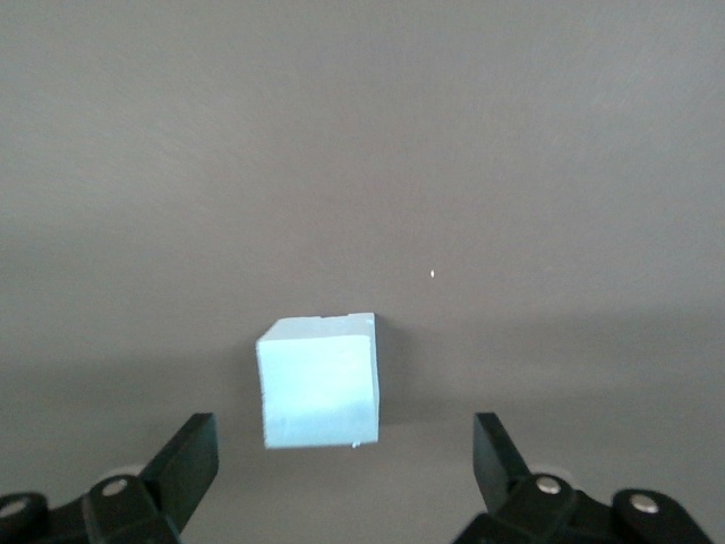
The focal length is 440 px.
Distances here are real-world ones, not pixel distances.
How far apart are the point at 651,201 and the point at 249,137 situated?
253 mm

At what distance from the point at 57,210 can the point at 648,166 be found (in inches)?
14.61

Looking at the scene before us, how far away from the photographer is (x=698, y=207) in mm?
272

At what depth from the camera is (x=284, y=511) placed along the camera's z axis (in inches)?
11.72

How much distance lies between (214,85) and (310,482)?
263 millimetres

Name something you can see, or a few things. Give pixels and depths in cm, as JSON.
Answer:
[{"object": "block", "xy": [318, 379], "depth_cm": 21.7}]

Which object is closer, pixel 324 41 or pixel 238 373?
pixel 324 41

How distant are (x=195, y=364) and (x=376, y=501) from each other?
153 mm

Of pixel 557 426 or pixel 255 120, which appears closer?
pixel 255 120

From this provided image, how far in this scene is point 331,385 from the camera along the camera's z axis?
21.7cm

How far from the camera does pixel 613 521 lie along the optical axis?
3.84 inches

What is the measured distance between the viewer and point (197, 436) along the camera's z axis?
5.37 inches

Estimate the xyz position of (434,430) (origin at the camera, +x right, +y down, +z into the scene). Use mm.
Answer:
(46, 104, 290)

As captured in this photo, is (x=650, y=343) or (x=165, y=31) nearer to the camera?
(x=165, y=31)

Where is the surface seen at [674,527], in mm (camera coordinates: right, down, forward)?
(63, 52, 89)

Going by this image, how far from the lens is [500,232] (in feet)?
0.90

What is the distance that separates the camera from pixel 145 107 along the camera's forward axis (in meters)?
0.27

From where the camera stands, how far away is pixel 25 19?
10.29 inches
